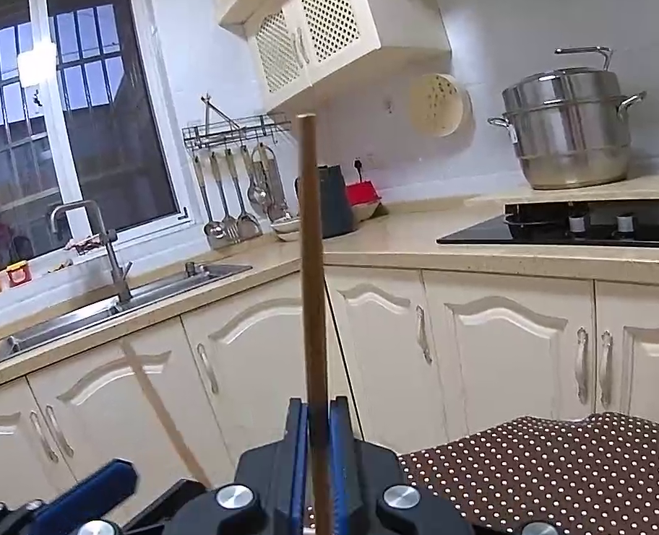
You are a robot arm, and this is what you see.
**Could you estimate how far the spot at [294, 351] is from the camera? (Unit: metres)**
around 1.252 m

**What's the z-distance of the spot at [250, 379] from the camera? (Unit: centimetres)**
around 117.5 cm

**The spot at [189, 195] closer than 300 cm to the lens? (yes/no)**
yes

